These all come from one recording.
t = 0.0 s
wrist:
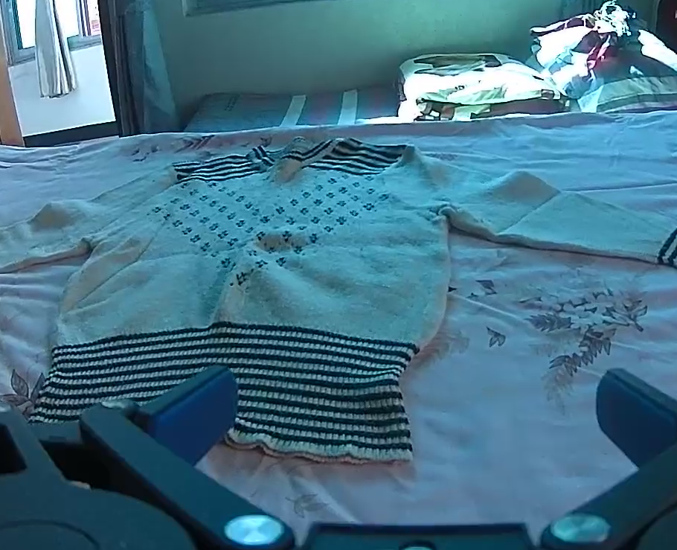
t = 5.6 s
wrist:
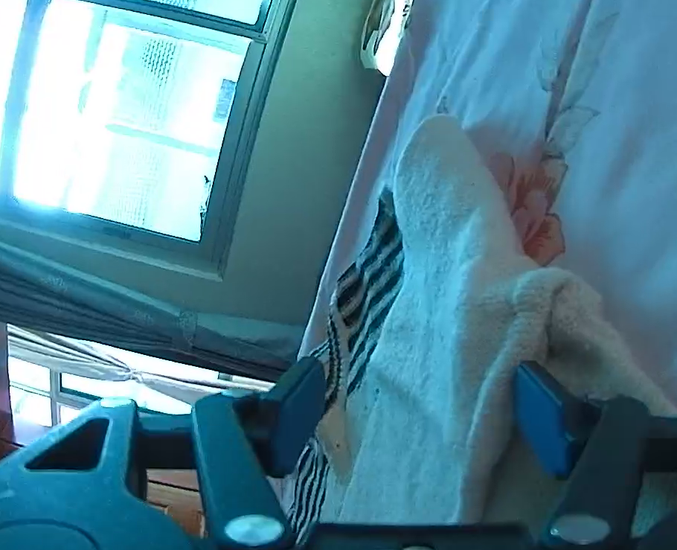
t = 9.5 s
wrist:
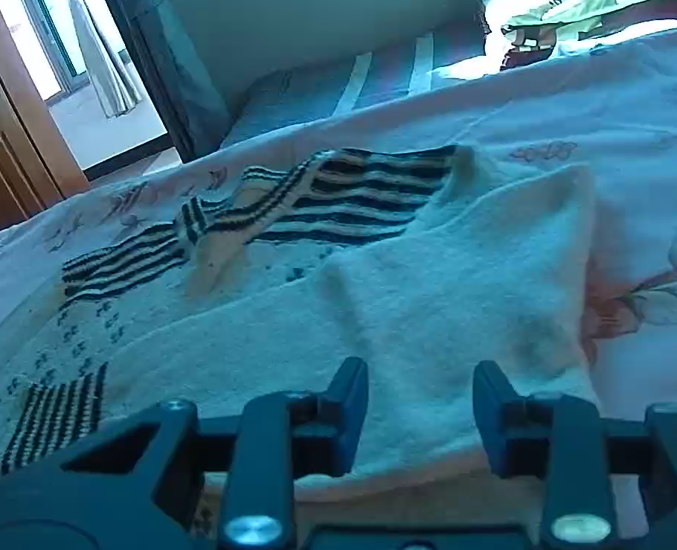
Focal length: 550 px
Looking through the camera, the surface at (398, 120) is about 0.41 meters away.
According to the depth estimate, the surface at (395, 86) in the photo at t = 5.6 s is 0.40 meters from the camera.
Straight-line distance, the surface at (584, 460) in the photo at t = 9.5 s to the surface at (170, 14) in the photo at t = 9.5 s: 2.01 meters.
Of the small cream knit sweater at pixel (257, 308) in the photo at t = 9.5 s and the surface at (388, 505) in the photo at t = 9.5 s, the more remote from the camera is the small cream knit sweater at pixel (257, 308) in the photo at t = 9.5 s.
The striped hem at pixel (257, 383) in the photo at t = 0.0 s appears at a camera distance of 0.39 meters.
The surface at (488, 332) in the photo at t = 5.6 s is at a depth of 0.15 meters.
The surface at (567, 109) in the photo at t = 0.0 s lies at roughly 1.57 meters from the camera.
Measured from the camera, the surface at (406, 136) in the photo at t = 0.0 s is 0.81 meters away.
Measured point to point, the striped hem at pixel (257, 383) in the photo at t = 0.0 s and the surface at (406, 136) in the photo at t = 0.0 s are 0.53 meters apart.
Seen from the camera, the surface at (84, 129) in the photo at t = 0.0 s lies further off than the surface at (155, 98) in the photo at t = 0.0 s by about 1.19 meters.
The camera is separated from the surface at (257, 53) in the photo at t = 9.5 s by 1.84 meters.
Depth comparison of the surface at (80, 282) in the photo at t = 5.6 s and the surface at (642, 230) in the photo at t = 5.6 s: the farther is the surface at (80, 282) in the photo at t = 5.6 s.
